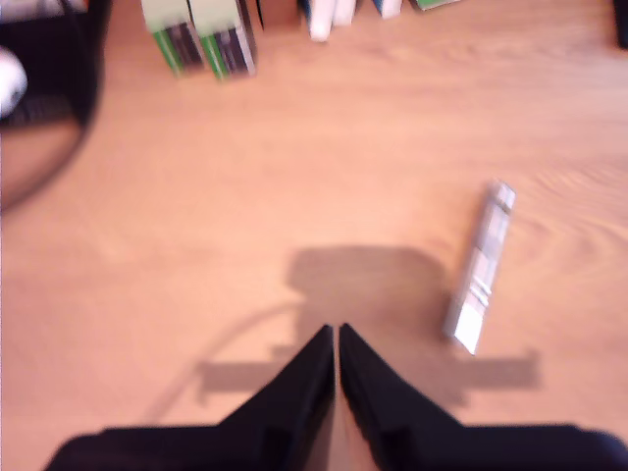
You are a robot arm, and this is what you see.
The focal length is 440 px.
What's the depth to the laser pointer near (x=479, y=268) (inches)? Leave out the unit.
10.8
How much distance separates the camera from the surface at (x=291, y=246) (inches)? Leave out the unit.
11.6
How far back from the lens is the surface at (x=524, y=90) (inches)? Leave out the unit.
12.8
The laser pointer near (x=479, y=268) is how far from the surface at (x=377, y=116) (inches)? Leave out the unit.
5.3
